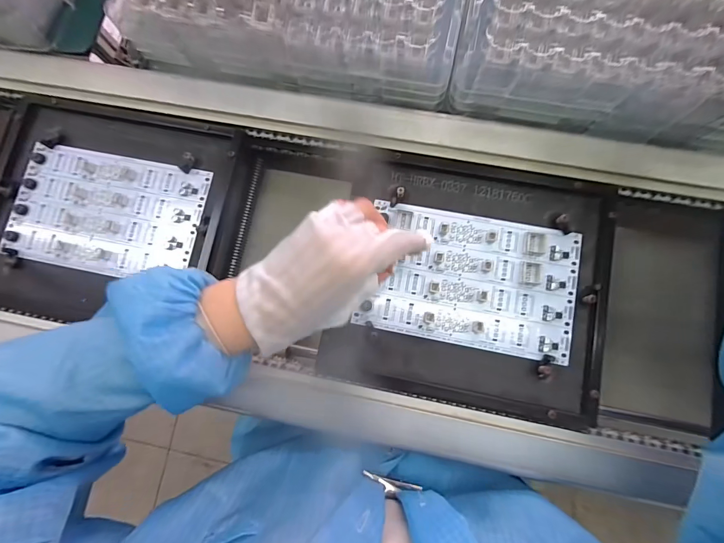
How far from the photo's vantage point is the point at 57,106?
1.253 feet

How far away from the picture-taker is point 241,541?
21.6 centimetres

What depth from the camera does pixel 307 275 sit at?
22.5 centimetres

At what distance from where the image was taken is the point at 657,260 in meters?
0.42

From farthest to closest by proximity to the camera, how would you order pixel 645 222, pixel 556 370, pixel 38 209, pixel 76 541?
pixel 645 222, pixel 38 209, pixel 556 370, pixel 76 541

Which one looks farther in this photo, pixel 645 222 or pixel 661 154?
pixel 645 222

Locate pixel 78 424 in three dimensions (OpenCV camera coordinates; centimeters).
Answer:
(-18.7, 10.1, 22.3)

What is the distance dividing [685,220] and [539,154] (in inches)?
7.68

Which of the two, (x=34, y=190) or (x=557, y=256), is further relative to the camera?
(x=34, y=190)

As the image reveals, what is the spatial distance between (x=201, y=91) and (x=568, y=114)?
1.272 feet

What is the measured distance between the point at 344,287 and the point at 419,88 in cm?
23.2

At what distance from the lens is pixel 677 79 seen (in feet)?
0.97

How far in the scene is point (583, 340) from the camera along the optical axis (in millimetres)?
323

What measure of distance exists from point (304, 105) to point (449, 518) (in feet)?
1.31

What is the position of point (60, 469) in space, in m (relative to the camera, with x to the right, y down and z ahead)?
(-0.202, 0.133, 0.226)

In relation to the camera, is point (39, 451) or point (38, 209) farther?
point (38, 209)

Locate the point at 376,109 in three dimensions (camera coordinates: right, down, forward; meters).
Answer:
(0.016, -0.173, 0.360)

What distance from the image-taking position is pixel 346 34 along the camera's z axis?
1.069ft

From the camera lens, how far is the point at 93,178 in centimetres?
37.7

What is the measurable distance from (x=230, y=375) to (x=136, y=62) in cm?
38.1

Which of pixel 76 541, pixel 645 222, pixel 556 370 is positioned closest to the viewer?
pixel 76 541

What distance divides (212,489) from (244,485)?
2.4 centimetres

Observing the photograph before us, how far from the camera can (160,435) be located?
1.04 meters
